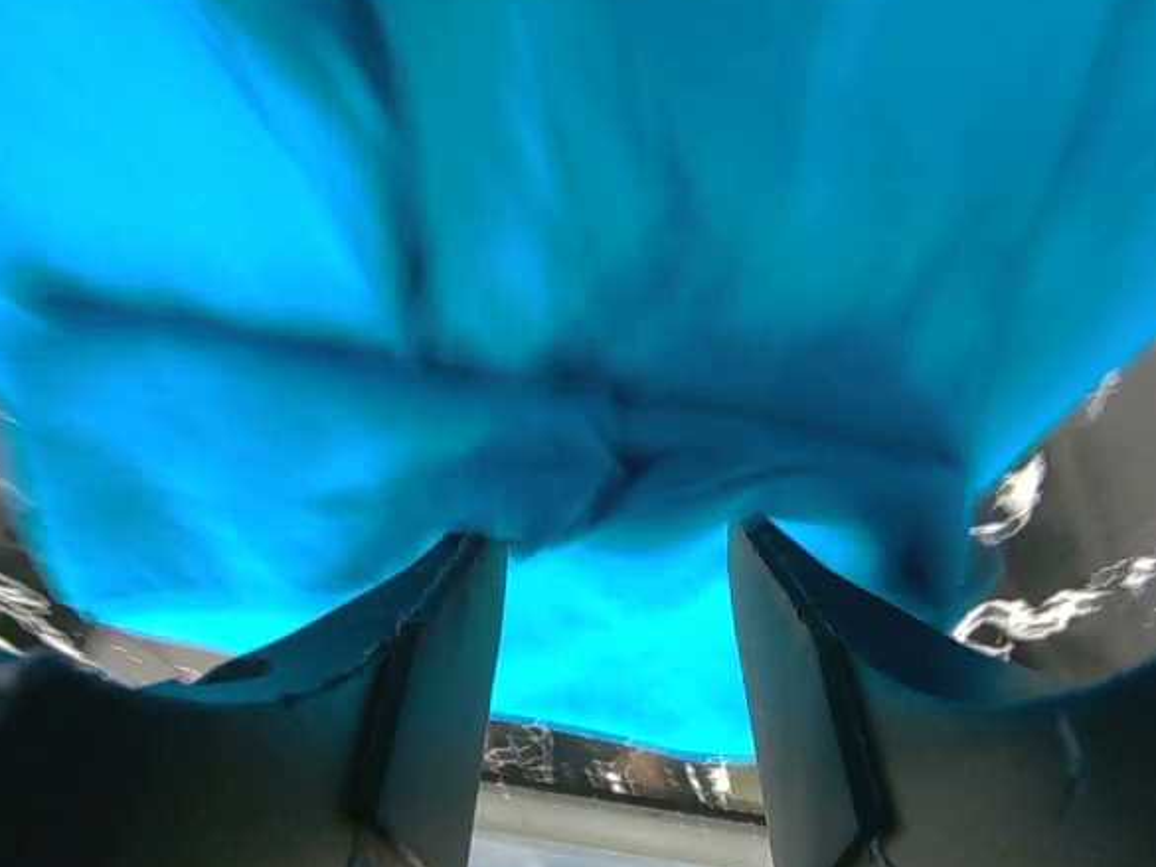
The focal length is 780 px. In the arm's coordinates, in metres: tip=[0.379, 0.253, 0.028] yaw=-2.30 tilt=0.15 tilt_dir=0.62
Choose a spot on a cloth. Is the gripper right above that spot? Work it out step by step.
Cloth: at (579, 251)
Going straight down, the gripper lands at: (618, 507)
Gap right in the picture ≈ -0.006 m
Gap up in the picture ≈ 0.052 m
Picture right, in the arm's axes = (cos(yaw), sin(yaw)) = (cos(-2.30), sin(-2.30)) = (-0.666, -0.746)
Picture up, in the arm's axes = (-sin(yaw), cos(yaw)) = (0.746, -0.666)
Move = gap right * picture right + gap up * picture up = -0.006 * (-0.666, -0.746) + 0.052 * (0.746, -0.666) = (0.043, -0.030) m
Goal = tip + move = (0.379, 0.253) + (0.043, -0.030) = (0.422, 0.223) m
Length of the move = sqrt(0.043^2 + (-0.030)^2) = 0.052 m
Lined up (within 0.02 m)? 0.052 >= 0.02, so no
